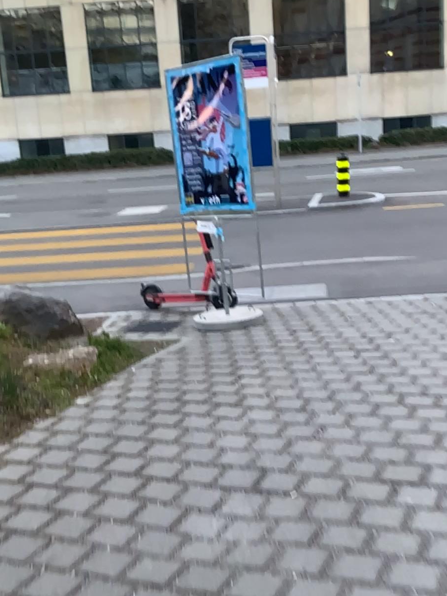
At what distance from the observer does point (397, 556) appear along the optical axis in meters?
2.80

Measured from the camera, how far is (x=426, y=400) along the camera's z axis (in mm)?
4388

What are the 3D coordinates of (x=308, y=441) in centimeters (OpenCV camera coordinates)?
(43, 72, 397)

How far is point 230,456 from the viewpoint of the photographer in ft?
12.7

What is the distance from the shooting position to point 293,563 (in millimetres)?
2814

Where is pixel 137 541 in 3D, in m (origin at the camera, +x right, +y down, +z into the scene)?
(-0.33, 0.94, 3.08)

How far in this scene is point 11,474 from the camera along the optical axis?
12.5 feet

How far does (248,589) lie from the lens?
105 inches

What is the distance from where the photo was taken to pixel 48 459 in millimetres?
3949

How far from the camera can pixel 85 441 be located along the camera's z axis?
419cm

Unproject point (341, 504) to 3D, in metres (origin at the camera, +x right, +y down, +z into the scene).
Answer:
(0.49, 0.85, 3.25)

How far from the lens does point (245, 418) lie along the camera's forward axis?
437 centimetres
